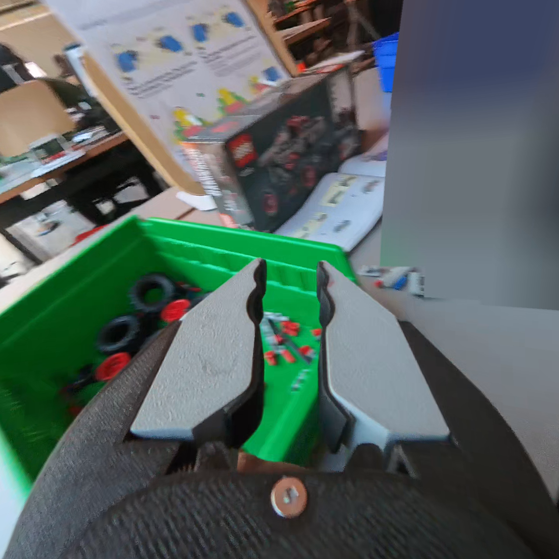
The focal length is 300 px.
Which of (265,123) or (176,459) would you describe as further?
(265,123)

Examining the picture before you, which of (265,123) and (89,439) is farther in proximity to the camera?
(265,123)

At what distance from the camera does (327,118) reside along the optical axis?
442 millimetres

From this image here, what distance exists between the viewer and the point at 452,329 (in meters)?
0.246

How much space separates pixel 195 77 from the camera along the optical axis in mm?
475

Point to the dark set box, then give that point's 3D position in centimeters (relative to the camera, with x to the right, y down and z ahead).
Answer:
(283,166), at (0.8, -15.2, 41.0)

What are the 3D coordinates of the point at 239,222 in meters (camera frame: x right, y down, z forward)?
(-0.056, -0.081, 0.436)

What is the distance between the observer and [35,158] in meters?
1.462

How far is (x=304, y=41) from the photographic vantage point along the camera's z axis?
2030mm

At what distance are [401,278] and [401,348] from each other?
9.29 inches

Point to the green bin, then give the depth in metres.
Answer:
(54,319), 0.320 metres

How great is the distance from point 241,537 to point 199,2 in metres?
0.663

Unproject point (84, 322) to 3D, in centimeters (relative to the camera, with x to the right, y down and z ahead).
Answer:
(-21.5, 5.0, 34.1)

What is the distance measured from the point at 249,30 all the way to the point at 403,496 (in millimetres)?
668

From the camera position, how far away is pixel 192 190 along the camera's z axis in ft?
1.495

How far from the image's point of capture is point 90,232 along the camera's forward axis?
6.536 ft

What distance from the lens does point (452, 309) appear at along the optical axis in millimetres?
259

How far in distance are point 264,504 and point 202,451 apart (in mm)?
17
